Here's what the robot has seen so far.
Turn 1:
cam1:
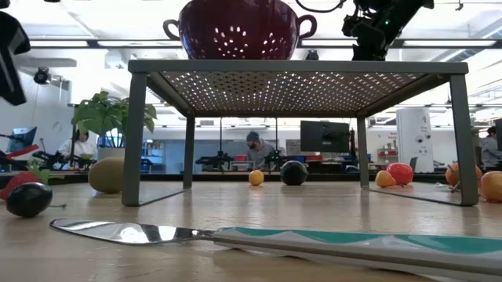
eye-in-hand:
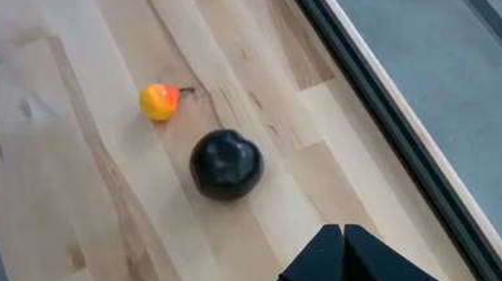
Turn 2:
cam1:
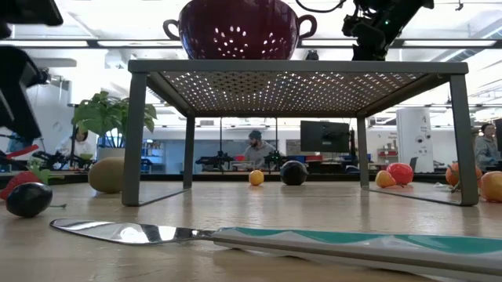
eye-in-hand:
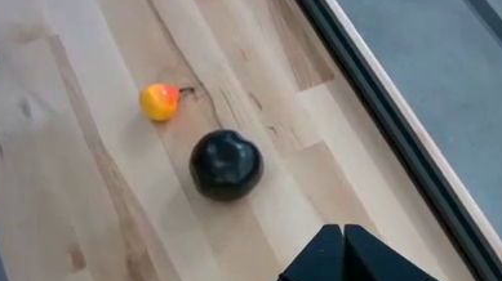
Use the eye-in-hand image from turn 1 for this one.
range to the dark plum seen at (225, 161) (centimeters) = 32.2
